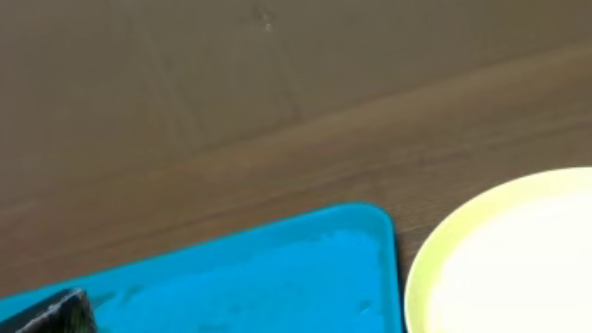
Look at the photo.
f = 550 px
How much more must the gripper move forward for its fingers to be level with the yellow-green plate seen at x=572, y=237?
7.8 inches
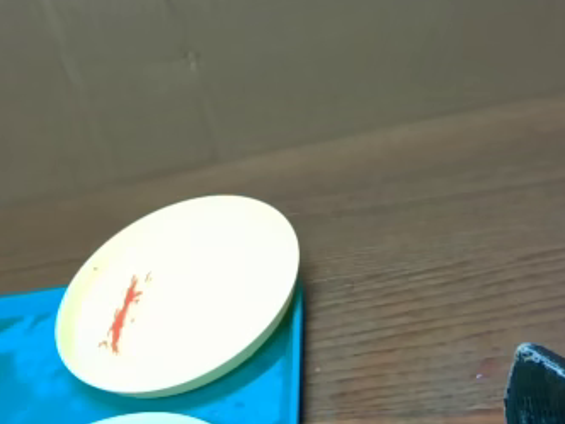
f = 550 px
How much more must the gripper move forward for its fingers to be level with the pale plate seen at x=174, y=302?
10.5 inches
